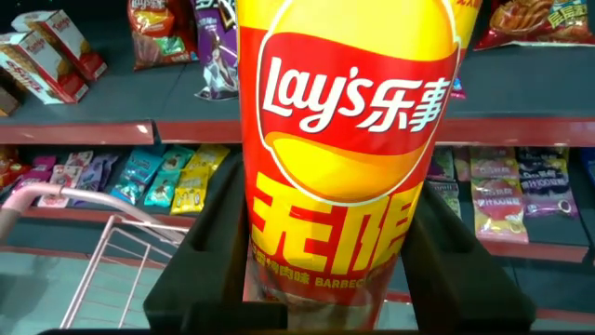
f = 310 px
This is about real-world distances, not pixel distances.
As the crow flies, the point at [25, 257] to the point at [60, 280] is 31 centimetres.
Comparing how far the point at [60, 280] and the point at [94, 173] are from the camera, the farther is the point at [60, 280].
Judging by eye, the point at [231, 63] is 49 centimetres from the camera.
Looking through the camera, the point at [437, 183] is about 82 centimetres away.
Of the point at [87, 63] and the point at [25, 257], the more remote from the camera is the point at [25, 257].
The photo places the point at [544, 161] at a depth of 79 centimetres.
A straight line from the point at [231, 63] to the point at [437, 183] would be 62 centimetres long.
